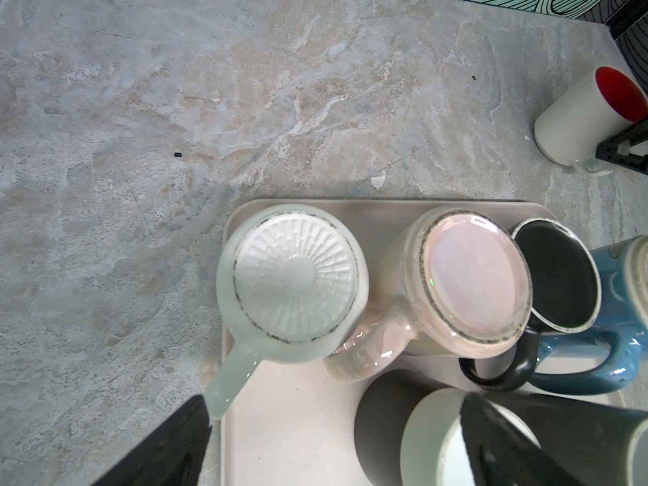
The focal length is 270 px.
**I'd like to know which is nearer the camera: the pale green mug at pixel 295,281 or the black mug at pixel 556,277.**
pale green mug

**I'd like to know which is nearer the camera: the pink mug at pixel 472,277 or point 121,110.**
pink mug at pixel 472,277

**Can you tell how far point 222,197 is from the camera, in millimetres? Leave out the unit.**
265

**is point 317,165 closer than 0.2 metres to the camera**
no

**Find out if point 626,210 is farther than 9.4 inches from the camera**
yes

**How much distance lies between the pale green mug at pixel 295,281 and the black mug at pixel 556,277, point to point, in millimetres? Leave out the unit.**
190

